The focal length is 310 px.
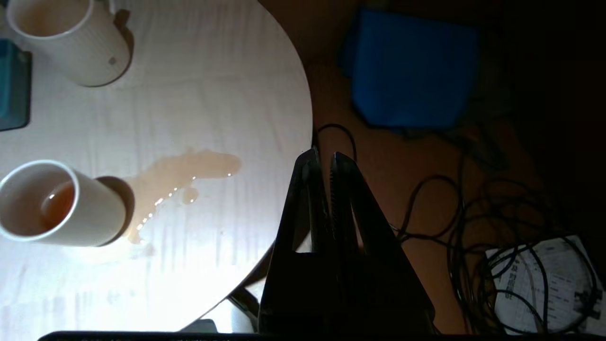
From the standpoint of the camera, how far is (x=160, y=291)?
0.343m

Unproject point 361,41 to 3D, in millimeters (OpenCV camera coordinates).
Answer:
(126, -280, 651)

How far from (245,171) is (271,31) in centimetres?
23.1

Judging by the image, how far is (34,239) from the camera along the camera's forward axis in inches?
10.19

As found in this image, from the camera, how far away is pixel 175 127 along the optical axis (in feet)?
1.344

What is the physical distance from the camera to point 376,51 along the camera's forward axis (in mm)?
662

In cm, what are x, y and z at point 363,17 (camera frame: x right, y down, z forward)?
(12.9, -32.9, 64.6)

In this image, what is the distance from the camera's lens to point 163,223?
36.8 cm

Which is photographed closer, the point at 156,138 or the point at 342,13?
the point at 156,138

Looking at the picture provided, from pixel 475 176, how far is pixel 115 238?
73.1cm

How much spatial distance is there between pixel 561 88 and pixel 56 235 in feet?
2.841

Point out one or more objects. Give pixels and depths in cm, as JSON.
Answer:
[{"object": "puddle", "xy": [189, 173], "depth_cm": 38.9}, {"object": "ribbed cup", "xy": [70, 40], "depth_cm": 34.6}]

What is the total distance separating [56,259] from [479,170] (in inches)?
31.84

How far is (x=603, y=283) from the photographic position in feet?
2.007

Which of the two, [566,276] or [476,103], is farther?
[476,103]

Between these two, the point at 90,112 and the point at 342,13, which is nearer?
the point at 90,112

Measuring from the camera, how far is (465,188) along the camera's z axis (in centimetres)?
71.1

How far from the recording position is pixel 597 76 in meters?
0.554
